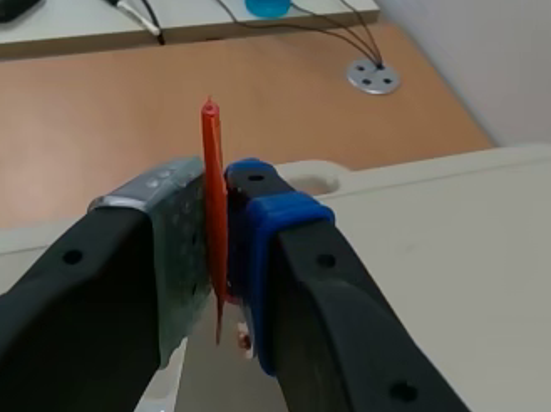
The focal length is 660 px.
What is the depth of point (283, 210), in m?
0.105
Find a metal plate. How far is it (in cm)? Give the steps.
Pixel: (367, 77)
Endpoints: (347, 70), (399, 84)
Span in pixels = √((399 - 347)² + (84 - 70)²) = 54 px
Physical span ≈ 7.3 cm
Depth = focal length × physical span / span in pixels = 660 × 7.3 / 54 = 89.2 cm
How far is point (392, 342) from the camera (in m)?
0.073
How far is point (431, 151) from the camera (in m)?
0.804
